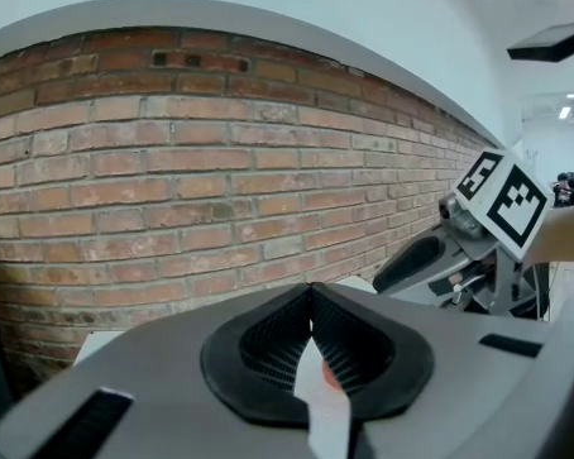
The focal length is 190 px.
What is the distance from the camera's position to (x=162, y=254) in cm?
40.7

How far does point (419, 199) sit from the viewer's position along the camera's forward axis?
2.441 ft

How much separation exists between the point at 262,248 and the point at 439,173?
978 millimetres

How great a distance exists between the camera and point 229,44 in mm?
323

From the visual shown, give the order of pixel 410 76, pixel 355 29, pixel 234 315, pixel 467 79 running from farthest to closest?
pixel 467 79 > pixel 410 76 > pixel 355 29 > pixel 234 315

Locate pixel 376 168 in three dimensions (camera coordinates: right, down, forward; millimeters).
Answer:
(308, -206, 591)

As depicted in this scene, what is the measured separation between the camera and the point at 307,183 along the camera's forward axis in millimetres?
503

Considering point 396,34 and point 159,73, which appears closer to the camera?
point 159,73

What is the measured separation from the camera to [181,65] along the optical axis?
1.000ft

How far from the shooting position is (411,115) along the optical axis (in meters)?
0.614

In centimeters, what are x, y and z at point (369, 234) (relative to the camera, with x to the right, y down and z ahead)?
(29.4, 2.4, 64.6)

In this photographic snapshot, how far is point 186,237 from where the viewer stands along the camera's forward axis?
0.420 m

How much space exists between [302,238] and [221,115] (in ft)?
1.233

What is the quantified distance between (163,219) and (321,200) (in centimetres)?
40.2

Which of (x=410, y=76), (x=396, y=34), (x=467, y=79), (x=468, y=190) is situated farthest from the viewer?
(x=467, y=79)

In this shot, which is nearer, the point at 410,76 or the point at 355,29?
the point at 355,29

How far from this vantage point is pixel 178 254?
424 millimetres

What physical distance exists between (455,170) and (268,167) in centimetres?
120.6

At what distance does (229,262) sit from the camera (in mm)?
474

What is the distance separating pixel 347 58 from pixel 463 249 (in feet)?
1.804

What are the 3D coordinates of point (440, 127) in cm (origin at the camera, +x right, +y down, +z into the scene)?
(82.2, -52.9, 73.1)

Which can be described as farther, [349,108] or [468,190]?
[349,108]

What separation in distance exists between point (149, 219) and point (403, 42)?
34.15 inches
